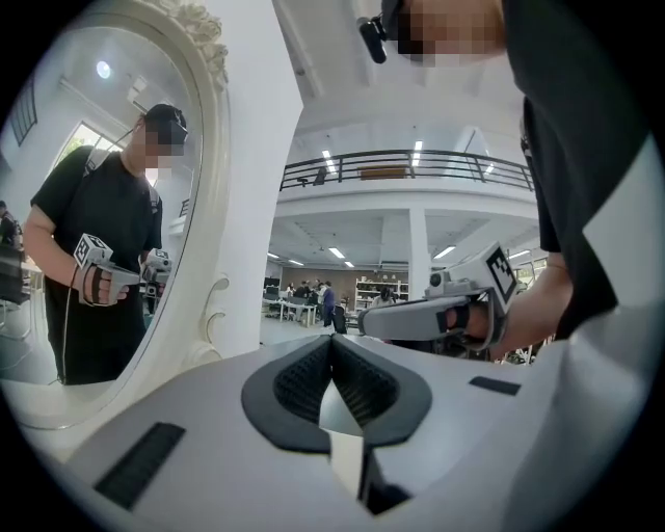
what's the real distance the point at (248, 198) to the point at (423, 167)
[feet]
11.7
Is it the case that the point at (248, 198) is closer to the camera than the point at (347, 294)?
Yes
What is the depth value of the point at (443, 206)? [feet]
6.6
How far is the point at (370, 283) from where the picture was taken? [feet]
15.6
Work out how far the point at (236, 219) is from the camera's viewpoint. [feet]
1.1
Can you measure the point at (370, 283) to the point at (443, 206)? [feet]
10.4
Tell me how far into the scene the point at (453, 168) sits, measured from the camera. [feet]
8.3
